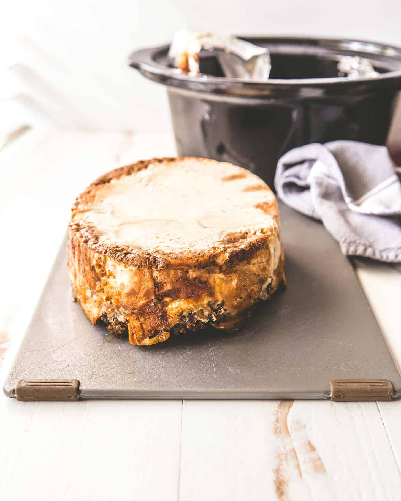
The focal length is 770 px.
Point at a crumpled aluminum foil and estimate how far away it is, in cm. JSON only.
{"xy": [227, 55], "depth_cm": 92.9}
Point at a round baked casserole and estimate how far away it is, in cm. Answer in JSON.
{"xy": [174, 247], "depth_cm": 61.6}
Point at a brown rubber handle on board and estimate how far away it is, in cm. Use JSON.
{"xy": [47, 389], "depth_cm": 57.8}
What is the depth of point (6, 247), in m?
0.783
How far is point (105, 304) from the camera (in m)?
0.632
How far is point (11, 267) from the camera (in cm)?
74.5
